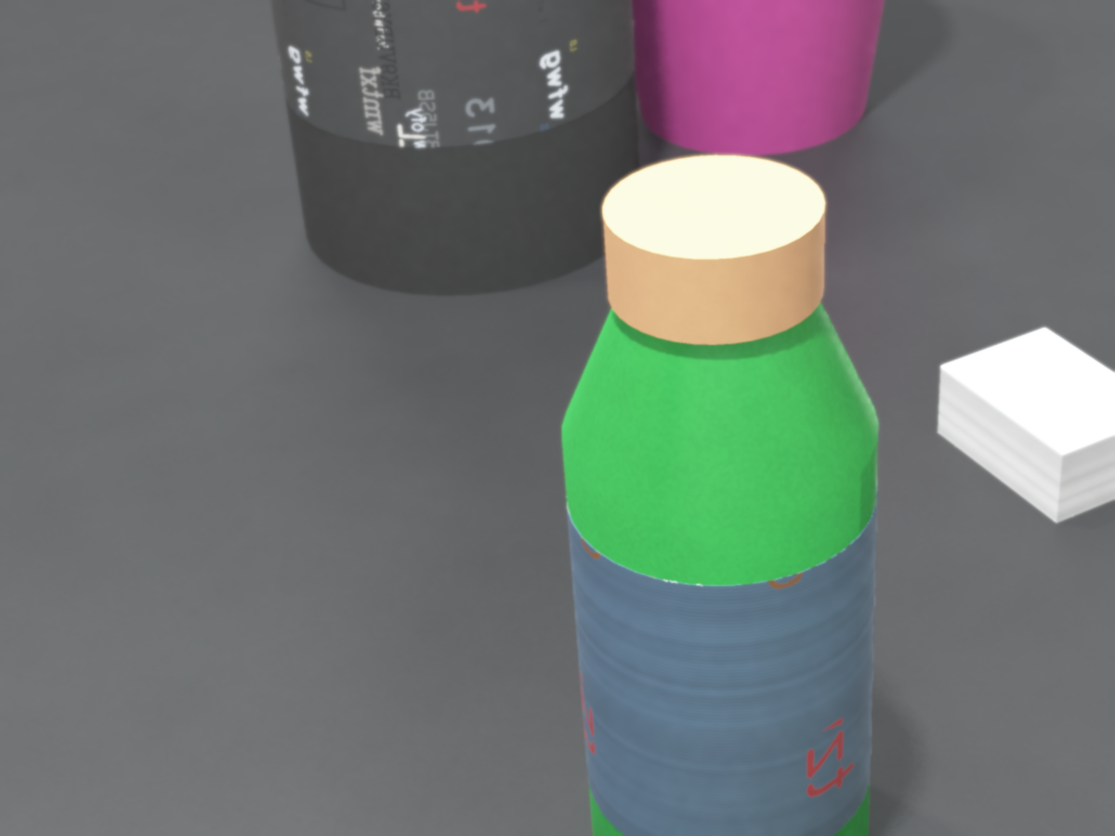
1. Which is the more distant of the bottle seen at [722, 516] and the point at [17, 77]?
The farther one is the point at [17, 77].
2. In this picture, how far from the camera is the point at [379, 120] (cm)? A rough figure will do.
About 48 centimeters from the camera.
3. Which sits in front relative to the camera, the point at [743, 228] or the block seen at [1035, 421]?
The point at [743, 228], by the look of it.
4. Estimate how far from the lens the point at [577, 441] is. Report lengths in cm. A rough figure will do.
It's 29 centimeters away.
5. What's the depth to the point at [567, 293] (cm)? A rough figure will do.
Its depth is about 50 centimeters.
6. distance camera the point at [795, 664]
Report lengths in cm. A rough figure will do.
Depth: 29 centimeters.
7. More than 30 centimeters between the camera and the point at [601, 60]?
Yes.
